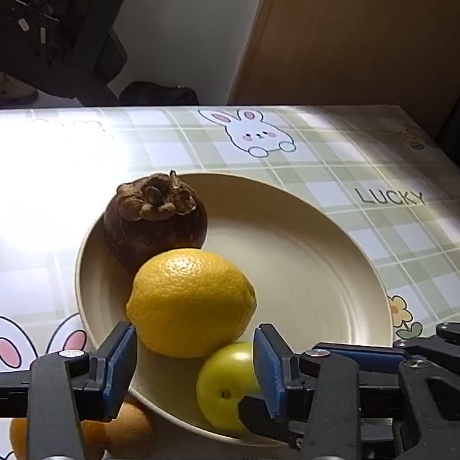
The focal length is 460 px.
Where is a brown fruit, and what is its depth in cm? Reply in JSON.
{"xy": [152, 216], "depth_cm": 23.4}
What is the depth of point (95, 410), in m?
0.098
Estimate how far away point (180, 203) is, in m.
0.240
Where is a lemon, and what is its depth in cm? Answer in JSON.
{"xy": [189, 304], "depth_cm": 20.4}
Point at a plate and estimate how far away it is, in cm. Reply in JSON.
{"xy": [316, 285], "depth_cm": 29.3}
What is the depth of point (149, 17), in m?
1.145
